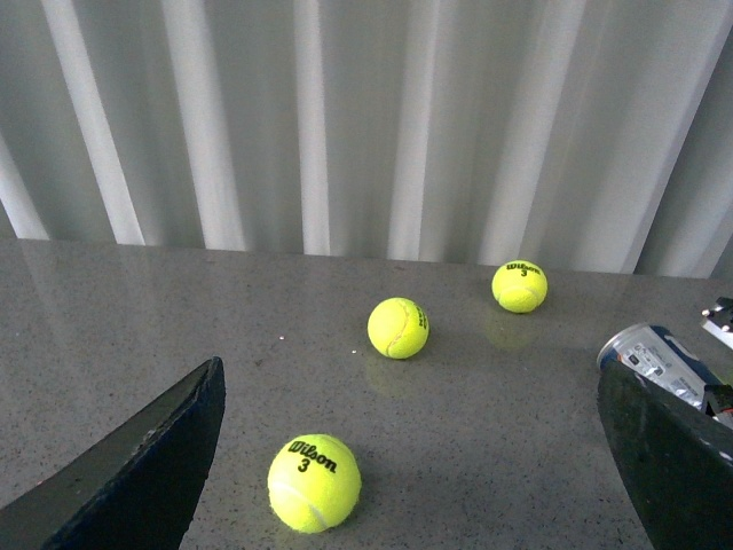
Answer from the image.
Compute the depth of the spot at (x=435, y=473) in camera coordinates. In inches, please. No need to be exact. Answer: 15 in
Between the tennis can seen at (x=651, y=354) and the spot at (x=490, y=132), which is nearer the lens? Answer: the tennis can seen at (x=651, y=354)
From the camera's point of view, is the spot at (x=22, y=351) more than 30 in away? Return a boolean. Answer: false
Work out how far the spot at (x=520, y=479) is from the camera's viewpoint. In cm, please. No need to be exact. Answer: 39 cm
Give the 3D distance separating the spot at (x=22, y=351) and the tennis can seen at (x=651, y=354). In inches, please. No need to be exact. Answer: 24 in
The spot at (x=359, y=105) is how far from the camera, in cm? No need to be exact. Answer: 60 cm
